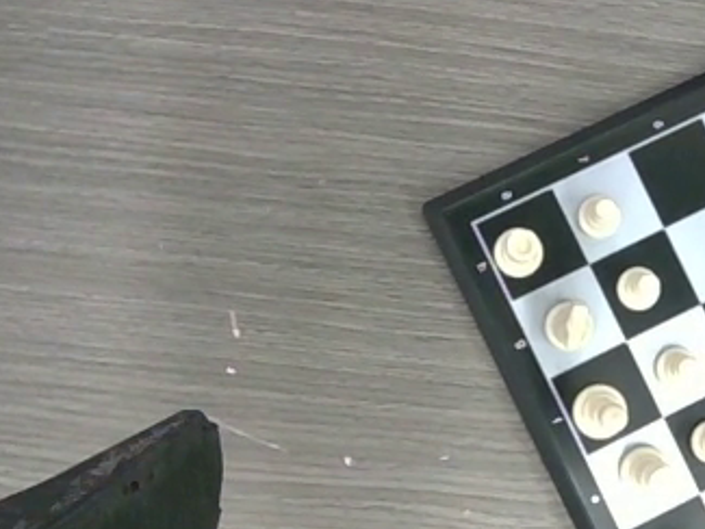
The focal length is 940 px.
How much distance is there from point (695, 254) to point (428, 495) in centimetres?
13.6

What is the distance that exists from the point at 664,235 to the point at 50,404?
0.238 metres

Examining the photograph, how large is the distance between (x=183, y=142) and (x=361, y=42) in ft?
0.255

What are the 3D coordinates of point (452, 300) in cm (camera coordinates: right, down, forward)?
(3.9, 1.4, 35.9)

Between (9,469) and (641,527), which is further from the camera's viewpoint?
(9,469)

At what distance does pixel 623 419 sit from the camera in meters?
0.325

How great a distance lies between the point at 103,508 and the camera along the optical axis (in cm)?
11.1

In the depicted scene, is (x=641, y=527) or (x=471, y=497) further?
(x=471, y=497)

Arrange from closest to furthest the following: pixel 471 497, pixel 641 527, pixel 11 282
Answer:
pixel 641 527
pixel 471 497
pixel 11 282

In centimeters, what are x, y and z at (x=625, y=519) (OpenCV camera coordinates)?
(10.0, 9.3, 32.8)

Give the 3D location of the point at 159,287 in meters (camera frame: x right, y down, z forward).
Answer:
(-0.071, 0.009, 0.371)

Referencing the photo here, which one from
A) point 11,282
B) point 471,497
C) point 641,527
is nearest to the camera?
point 641,527

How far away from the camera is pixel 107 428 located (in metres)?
0.368

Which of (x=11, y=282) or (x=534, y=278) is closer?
(x=534, y=278)

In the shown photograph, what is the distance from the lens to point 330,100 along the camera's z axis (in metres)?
0.371

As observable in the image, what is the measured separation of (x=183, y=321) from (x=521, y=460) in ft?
0.455

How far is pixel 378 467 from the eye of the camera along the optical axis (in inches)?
14.02

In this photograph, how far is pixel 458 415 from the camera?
1.164 ft

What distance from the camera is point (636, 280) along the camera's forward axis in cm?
33.3

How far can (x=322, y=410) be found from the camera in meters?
0.360

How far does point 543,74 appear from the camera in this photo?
36.4 centimetres

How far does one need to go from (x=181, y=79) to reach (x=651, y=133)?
0.180 meters

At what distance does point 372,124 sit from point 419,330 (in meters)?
0.081
